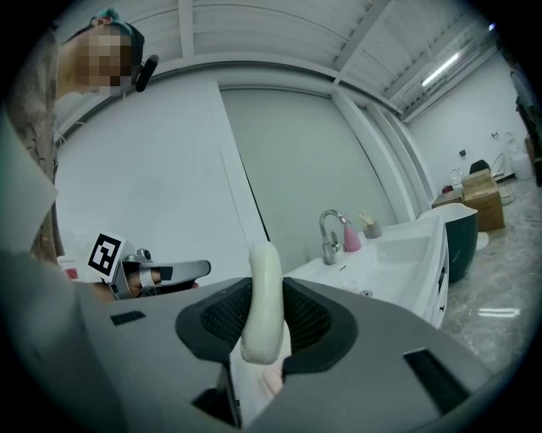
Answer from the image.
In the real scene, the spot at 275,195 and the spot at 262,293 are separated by 0.76 m, point to point.
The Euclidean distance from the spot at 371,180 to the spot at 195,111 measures 1.78 m.
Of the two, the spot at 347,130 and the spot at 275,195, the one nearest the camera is the spot at 275,195.
